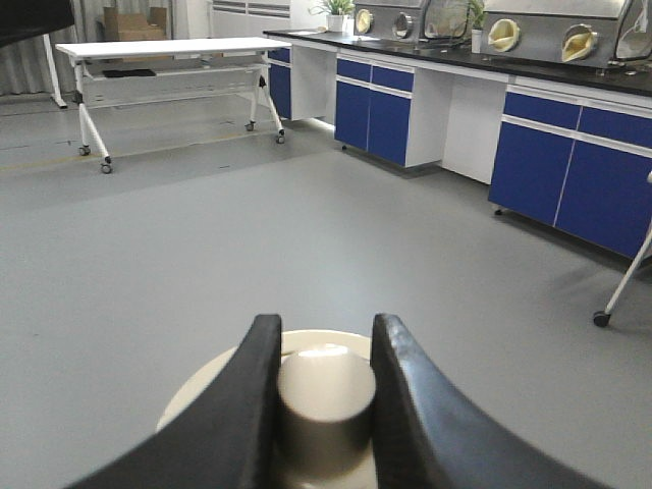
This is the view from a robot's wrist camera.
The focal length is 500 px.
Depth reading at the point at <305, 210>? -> Depth: 2.77 meters.
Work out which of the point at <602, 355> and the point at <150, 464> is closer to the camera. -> The nearer one is the point at <150, 464>.
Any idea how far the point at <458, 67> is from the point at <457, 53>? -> Estimated: 0.30 meters.
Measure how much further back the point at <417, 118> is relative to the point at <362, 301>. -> The point at <417, 118> is 1.15 meters farther back.
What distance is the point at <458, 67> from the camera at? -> The depth is 2.67 meters.
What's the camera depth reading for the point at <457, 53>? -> I'd say 2.91 meters.
